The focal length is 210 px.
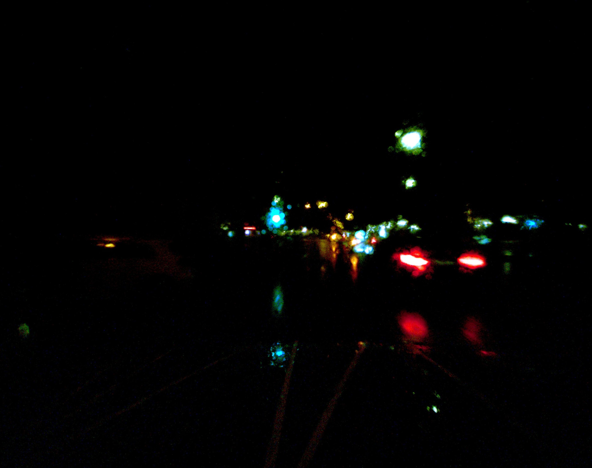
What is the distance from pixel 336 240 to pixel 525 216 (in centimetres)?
8583

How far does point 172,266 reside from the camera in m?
4.19

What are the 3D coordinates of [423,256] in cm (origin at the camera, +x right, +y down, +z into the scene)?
(279, 45, 460)

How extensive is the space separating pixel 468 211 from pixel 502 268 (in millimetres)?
90816

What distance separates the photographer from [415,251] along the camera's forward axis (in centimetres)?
480

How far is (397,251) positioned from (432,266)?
1.37 m

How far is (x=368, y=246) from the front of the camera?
15.2 m

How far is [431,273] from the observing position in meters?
4.55

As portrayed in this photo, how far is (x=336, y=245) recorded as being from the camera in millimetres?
26355

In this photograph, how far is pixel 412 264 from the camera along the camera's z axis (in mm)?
4785

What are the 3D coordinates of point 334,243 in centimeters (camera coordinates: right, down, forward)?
(470, 93, 2634)

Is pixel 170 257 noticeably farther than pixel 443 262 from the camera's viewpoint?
No

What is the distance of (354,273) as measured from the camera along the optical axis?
27.3 ft

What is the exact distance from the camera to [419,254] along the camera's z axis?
4.69m

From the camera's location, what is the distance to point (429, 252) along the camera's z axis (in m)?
4.61

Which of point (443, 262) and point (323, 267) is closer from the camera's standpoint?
point (443, 262)

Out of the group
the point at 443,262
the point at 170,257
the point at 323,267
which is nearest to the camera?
the point at 170,257

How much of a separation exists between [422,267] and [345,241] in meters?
22.0

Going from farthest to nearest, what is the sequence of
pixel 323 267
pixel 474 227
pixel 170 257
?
1. pixel 474 227
2. pixel 323 267
3. pixel 170 257

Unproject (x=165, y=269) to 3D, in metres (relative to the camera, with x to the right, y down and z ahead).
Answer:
(-2.57, 0.66, 4.07)

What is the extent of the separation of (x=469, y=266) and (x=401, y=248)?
68.2 inches

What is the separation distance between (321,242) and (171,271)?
83.4 ft
